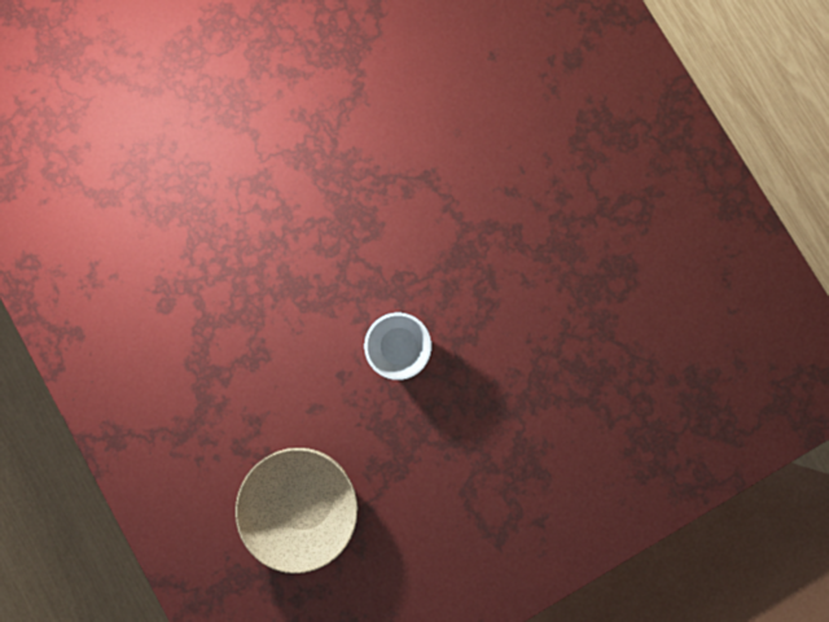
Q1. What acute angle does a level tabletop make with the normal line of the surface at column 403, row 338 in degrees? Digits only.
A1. 89

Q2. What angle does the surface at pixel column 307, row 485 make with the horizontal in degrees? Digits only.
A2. 0

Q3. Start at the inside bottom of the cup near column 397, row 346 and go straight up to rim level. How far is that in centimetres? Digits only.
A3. 6

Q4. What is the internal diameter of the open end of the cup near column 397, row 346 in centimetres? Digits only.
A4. 8

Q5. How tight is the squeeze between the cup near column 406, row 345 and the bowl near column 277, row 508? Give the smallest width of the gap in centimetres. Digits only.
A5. 13

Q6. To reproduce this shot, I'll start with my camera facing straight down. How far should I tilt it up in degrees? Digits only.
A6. 4

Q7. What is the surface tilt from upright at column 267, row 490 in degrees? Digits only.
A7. 59

